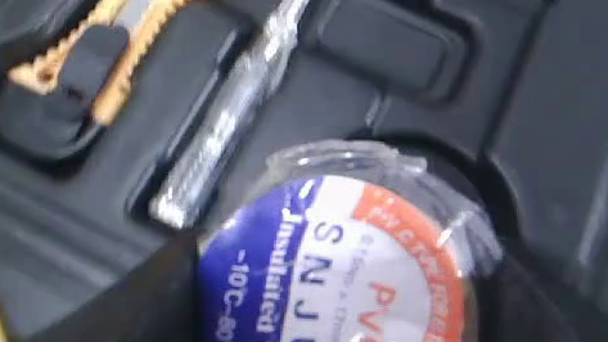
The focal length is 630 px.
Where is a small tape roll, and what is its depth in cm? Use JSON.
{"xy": [339, 310], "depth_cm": 8.7}
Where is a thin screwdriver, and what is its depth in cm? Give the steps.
Position in the image: (257, 75)
Edge pixels: (256, 39), (289, 59)
Apparent span = sqrt((289 - 256)**2 + (59 - 39)**2) = 39 px
True span ~ 1.2 cm
Depth = focal length * true span / apparent span = 630 * 1.2 / 39 = 19.4 cm
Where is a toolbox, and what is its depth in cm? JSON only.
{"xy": [522, 21], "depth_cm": 20.0}
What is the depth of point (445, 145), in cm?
18.5
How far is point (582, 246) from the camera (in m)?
0.17
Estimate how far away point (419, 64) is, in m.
0.20
